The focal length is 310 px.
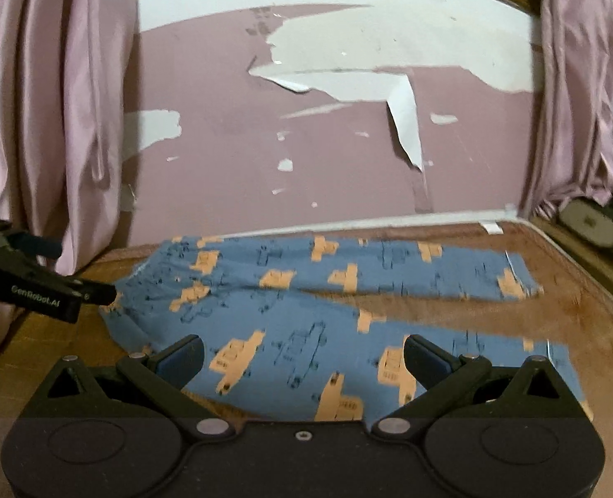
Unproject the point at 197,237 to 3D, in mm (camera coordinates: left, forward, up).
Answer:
(204, 550, 22)

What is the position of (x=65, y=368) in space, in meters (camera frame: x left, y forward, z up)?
(0.069, 0.063, -0.033)

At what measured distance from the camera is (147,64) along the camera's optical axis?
17.69 inches

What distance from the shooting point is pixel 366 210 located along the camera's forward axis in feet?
2.046

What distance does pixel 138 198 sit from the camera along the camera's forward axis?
0.560 m

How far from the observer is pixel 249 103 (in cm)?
51.3

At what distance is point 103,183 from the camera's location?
0.465m

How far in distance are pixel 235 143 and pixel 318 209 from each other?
207 mm

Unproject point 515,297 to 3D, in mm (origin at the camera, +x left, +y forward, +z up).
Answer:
(-311, 376, -68)

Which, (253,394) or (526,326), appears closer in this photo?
(253,394)

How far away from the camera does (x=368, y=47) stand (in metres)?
0.483

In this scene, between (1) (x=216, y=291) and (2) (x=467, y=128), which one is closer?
(1) (x=216, y=291)

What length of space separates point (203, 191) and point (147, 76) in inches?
10.43

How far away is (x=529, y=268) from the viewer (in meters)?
0.440

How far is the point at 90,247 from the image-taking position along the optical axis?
19.22 inches

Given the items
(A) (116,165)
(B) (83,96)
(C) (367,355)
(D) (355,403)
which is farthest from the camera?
(A) (116,165)

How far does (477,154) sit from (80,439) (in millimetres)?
738

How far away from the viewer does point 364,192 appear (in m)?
0.606

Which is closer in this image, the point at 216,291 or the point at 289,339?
the point at 289,339

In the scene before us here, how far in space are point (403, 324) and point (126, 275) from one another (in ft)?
1.490

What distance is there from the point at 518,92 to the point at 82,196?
3.077 feet

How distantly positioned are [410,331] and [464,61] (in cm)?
56.1

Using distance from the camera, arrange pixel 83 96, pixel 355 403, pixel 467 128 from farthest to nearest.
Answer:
pixel 467 128, pixel 83 96, pixel 355 403
